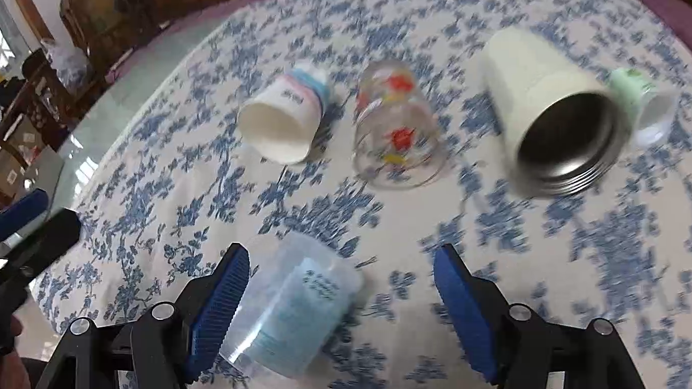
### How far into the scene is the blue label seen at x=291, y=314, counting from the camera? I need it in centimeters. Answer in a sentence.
The blue label seen at x=291, y=314 has a depth from the camera of 14.5 cm.

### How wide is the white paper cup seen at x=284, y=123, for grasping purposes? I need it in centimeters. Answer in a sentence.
The physical width of the white paper cup seen at x=284, y=123 comes out to 6.3 cm.

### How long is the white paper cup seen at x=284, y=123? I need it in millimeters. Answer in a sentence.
At full length, the white paper cup seen at x=284, y=123 measures close to 101 mm.

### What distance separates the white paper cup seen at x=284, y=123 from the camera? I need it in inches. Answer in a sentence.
The camera is separated from the white paper cup seen at x=284, y=123 by 10.1 in.

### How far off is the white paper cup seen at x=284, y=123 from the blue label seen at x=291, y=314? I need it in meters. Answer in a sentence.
The segment joining the blue label seen at x=291, y=314 and the white paper cup seen at x=284, y=123 has a length of 0.160 m.

